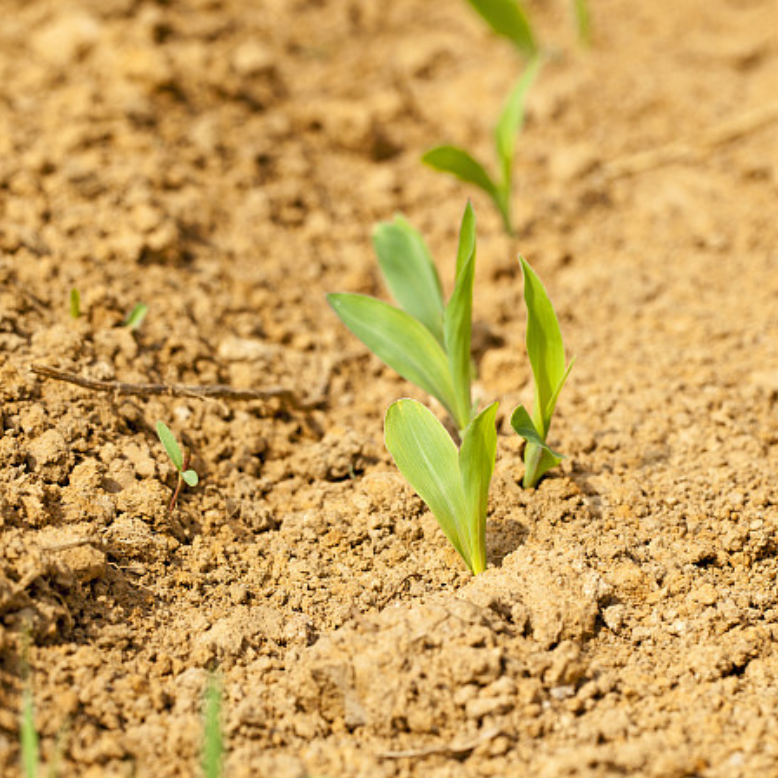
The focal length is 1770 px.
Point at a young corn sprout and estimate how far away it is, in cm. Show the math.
Location: (542, 379)
Endpoints: (521, 256), (535, 485)
Apparent span = sqrt((535 - 521)^2 + (485 - 256)^2) = 229 px
Real span: about 5.4 cm
Depth = focal length * real span / apparent span = 1770 * 5.4 / 229 = 41.7 cm
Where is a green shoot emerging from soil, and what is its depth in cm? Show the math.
Location: (421, 315)
Endpoints: (396, 217), (461, 429)
Apparent span = sqrt((461 - 396)^2 + (429 - 217)^2) = 222 px
Real span: about 5.5 cm
Depth = focal length * real span / apparent span = 1770 * 5.5 / 222 = 43.9 cm
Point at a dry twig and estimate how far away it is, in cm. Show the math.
Location: (178, 388)
Endpoints: (35, 374), (323, 398)
Apparent span = sqrt((323 - 35)^2 + (398 - 374)^2) = 289 px
Real span: about 7.3 cm
Depth = focal length * real span / apparent span = 1770 * 7.3 / 289 = 44.7 cm
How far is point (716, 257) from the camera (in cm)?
51.2
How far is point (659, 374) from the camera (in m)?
0.47
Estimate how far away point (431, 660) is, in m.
0.39
